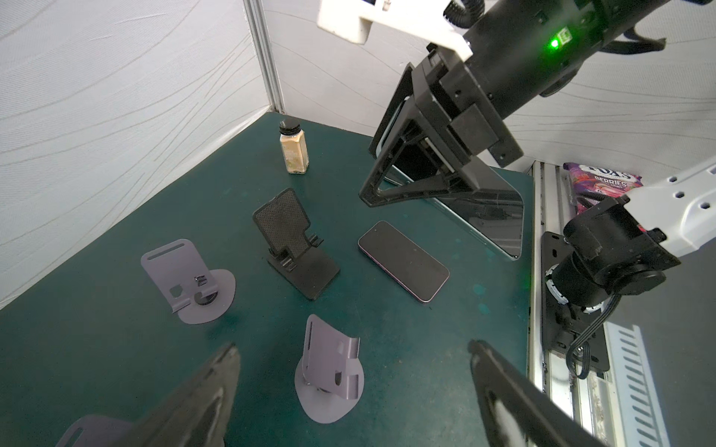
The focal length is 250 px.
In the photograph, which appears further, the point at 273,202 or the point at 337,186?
the point at 337,186

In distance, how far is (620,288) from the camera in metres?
0.27

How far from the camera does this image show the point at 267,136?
67.1 cm

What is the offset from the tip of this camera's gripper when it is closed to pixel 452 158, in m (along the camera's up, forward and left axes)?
(0.081, 0.046, -0.057)

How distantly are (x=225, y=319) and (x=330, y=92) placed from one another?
22.65 inches

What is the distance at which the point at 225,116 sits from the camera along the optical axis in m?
0.66

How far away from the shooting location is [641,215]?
264 millimetres

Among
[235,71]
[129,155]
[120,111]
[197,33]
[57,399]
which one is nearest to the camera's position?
[57,399]

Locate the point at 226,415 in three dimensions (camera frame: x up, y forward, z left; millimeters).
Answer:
(-64, 85, 43)

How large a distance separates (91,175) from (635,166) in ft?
3.36

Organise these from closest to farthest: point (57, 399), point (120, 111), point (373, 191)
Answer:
point (373, 191) → point (57, 399) → point (120, 111)

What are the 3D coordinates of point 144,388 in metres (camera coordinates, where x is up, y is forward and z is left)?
(-0.205, 0.314, 0.262)

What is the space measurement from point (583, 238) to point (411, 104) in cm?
30.1

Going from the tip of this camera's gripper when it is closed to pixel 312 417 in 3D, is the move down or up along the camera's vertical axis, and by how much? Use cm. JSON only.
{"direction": "down", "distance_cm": 16.9}

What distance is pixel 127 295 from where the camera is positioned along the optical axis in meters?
0.39

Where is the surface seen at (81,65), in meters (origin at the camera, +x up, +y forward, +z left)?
(0.219, 0.392, 0.429)

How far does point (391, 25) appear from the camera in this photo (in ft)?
0.45

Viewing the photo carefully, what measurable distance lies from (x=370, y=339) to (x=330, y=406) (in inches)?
3.39

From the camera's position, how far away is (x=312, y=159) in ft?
1.98

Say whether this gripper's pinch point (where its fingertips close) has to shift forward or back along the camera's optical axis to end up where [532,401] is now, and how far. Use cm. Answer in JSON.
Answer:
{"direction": "back", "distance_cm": 2.8}

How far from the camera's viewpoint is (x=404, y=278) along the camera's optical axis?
0.39 m

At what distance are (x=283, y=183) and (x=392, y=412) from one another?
1.412 ft

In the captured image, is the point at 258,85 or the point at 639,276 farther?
the point at 258,85

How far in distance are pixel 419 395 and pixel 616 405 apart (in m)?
0.22

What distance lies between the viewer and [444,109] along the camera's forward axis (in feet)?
0.44

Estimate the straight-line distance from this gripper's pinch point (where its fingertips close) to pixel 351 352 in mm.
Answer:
218

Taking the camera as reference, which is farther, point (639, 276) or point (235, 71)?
point (235, 71)
